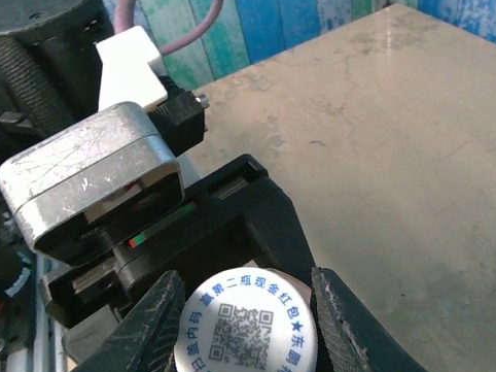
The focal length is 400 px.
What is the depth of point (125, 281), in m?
0.146
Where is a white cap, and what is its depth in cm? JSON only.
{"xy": [246, 345], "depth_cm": 7.4}
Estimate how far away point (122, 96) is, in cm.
12.3
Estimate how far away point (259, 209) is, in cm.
15.7
